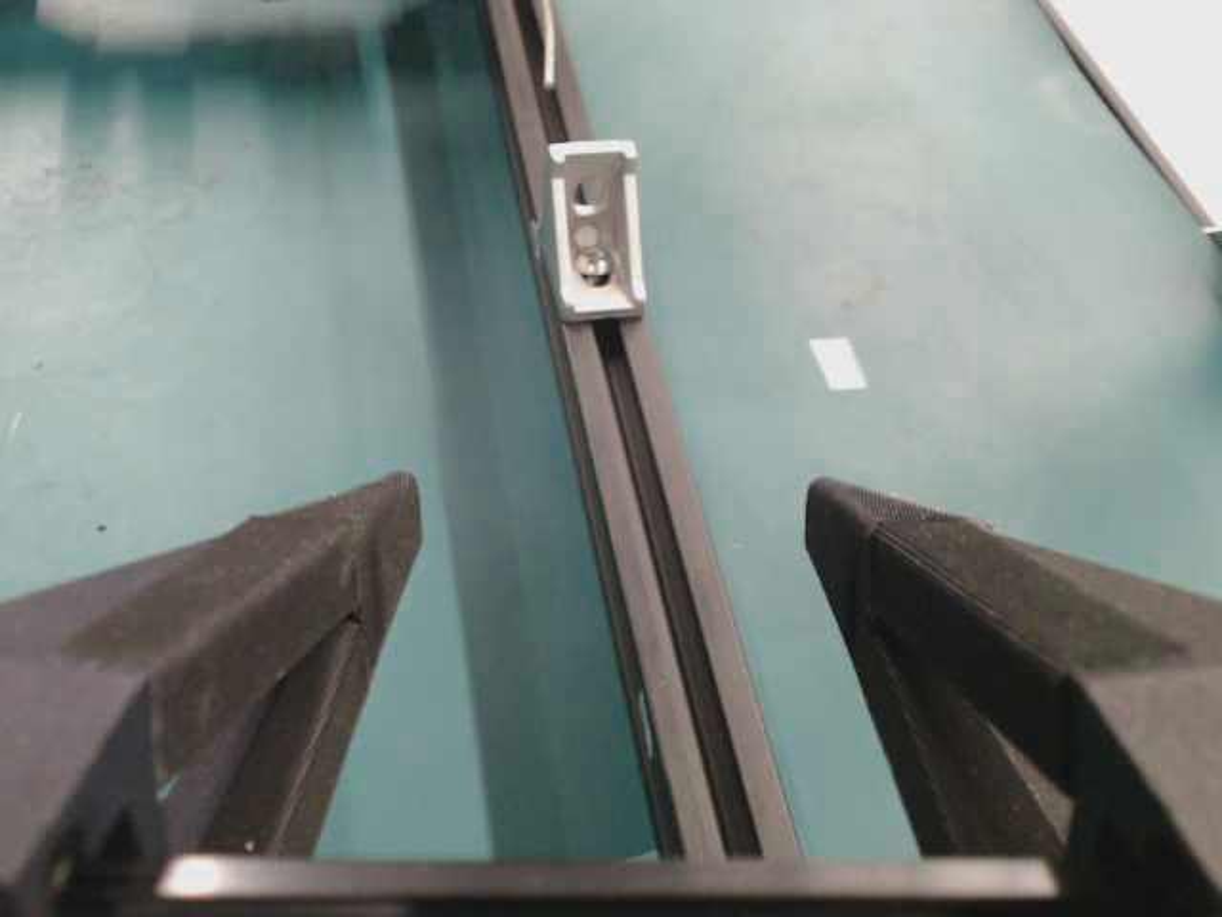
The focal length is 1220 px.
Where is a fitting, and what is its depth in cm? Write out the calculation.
Position in the image: (594, 230)
Edges: (592, 140), (600, 317)
Size in the image = √((600 - 592)² + (317 - 140)²) = 177 px
True size ≈ 3.8 cm
Depth = focal length · true size / size in the image = 1220 · 3.8 / 177 = 26.2 cm
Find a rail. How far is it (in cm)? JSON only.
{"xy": [650, 574], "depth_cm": 22.5}
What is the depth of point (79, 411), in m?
0.280
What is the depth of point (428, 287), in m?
0.318
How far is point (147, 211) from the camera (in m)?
0.325
